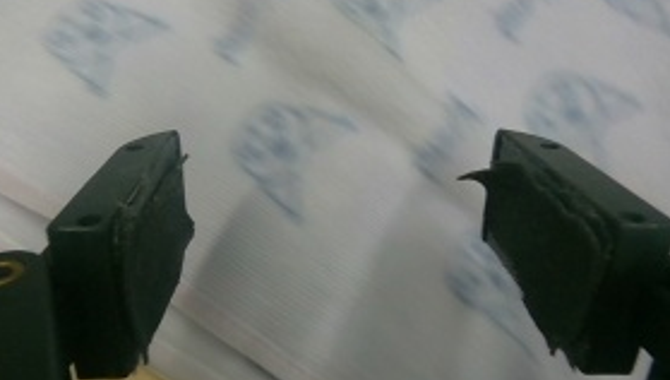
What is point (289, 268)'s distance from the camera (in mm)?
131

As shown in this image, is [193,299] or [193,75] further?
[193,75]

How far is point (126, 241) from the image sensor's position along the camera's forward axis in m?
0.072

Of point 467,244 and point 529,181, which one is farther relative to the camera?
point 467,244

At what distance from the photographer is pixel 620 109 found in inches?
6.45

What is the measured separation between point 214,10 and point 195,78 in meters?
0.026

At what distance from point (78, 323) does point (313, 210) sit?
7.4 cm

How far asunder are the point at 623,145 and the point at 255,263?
111 mm

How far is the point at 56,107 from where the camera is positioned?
137 millimetres

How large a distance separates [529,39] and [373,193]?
78 millimetres

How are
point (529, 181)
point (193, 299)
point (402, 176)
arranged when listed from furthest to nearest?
point (402, 176)
point (193, 299)
point (529, 181)

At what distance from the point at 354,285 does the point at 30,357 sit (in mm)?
86

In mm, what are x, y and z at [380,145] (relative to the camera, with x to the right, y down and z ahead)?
(13, -13, 148)

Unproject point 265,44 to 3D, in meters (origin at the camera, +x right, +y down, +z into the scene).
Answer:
(-0.021, -0.044, 0.156)

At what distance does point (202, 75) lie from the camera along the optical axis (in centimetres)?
14.9

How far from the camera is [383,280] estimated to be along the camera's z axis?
0.133 metres

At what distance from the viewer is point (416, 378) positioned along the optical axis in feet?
0.407

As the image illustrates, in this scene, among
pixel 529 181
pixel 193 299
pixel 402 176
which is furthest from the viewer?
pixel 402 176

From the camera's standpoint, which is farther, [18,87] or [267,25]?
[267,25]

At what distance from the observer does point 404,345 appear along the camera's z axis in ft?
0.417

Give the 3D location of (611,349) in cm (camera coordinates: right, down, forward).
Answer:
(4.0, 2.3, 7.9)

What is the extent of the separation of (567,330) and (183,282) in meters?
0.084

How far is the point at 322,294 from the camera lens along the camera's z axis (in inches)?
5.10
